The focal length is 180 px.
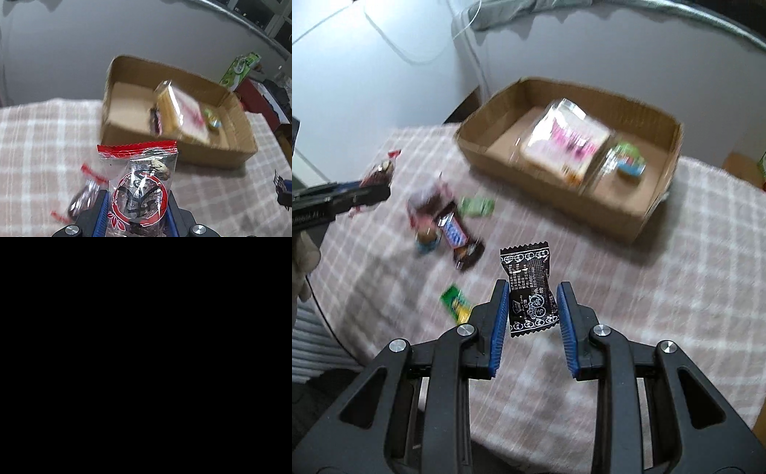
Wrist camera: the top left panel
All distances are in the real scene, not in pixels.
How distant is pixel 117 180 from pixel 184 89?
11.88 inches

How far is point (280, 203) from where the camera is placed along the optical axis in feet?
0.505

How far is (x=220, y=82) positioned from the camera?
99.4 cm

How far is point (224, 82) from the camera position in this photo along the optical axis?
96.7 centimetres

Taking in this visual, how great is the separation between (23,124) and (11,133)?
24 millimetres

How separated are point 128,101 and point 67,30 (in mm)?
436

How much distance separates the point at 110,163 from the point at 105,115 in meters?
0.107

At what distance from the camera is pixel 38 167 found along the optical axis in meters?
0.200

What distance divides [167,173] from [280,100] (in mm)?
1193

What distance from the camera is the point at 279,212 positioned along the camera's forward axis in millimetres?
270

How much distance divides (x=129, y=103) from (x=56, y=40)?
456 mm

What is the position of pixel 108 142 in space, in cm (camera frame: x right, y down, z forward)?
(-4.8, 3.0, 23.0)

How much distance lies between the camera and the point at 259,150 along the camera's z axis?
0.379m

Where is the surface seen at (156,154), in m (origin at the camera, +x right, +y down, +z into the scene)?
(0.007, 0.023, 0.115)

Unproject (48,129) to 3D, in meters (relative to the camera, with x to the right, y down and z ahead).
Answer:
(-0.141, 0.012, 0.241)

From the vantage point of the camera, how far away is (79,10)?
511 millimetres

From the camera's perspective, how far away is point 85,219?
7.8 cm

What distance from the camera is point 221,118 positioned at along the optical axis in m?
0.381

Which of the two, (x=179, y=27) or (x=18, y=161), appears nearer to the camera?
(x=18, y=161)

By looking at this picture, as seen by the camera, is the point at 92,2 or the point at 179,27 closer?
the point at 92,2

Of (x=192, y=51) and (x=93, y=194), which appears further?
(x=192, y=51)

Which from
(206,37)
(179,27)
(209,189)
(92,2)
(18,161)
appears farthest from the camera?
(206,37)

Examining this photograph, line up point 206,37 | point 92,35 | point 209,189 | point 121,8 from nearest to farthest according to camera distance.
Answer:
1. point 209,189
2. point 121,8
3. point 92,35
4. point 206,37
